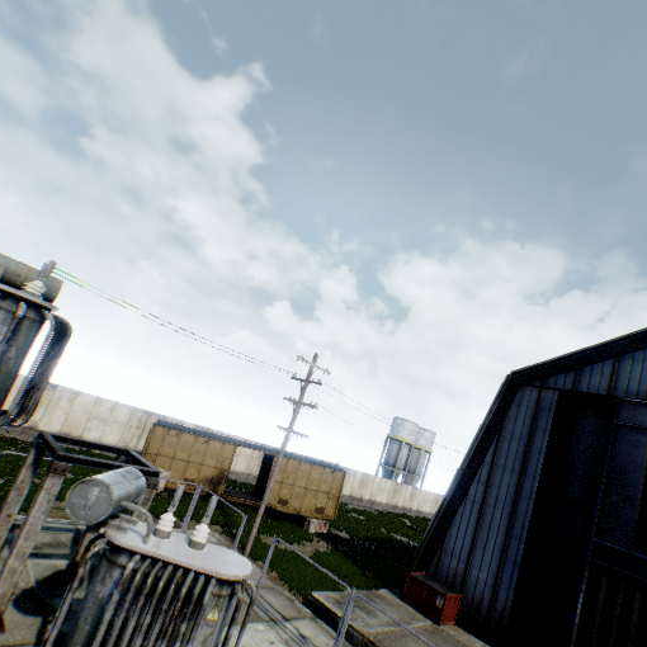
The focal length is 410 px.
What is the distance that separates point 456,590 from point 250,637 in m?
9.94

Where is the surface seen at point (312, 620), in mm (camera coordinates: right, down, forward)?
(-355, 10104, 12970)

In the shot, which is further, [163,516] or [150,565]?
[163,516]

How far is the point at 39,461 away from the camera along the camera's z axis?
34.3 feet

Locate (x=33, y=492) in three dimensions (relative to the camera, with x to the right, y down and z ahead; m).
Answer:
(-11.69, 6.93, 16.22)

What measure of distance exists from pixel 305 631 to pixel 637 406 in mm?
14484

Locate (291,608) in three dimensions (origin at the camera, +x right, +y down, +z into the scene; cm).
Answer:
(-111, 995, 1339)

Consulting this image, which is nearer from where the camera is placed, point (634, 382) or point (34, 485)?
point (634, 382)

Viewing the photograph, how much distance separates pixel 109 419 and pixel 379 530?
74.0 feet

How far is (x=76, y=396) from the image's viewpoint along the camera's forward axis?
85.7ft

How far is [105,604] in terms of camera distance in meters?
6.97

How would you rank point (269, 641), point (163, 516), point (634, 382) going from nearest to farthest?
point (163, 516)
point (269, 641)
point (634, 382)

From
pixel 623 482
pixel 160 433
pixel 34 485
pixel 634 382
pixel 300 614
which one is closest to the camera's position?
pixel 300 614

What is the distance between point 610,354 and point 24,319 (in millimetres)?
19829

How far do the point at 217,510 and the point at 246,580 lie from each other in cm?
1538

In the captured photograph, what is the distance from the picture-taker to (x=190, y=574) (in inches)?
277

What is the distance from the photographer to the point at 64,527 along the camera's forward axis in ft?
46.1

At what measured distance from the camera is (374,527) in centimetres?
3451

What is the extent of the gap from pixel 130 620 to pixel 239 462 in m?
28.9

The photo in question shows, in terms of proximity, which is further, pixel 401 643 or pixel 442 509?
pixel 442 509

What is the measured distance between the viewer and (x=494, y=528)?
54.2ft

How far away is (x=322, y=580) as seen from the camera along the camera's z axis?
17.0m

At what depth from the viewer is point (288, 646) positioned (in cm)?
1094
